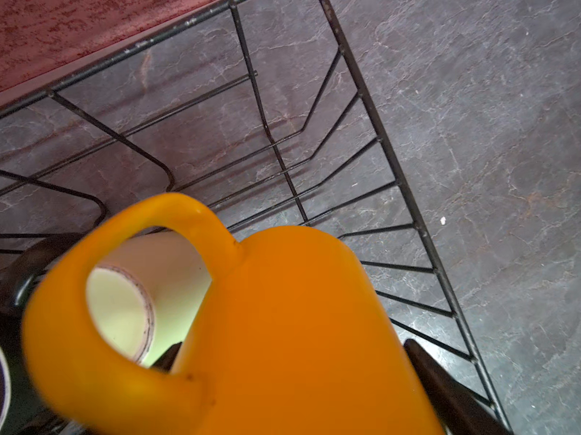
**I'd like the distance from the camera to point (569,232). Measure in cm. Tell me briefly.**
Point (569,232) sits about 25.4 cm away.

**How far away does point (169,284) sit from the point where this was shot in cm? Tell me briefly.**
Its depth is about 14.3 cm.

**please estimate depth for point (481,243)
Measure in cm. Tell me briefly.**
Close to 25.4 cm.

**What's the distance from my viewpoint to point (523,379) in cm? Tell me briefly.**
25.1 cm from the camera.

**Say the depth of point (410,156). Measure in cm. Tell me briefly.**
Around 25.6 cm.

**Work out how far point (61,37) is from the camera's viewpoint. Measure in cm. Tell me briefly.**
Looks like 24.6 cm.

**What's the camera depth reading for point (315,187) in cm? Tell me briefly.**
It's roughly 25.2 cm from the lens.

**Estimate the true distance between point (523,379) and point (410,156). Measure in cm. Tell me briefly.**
Around 24.5 cm, point to point.

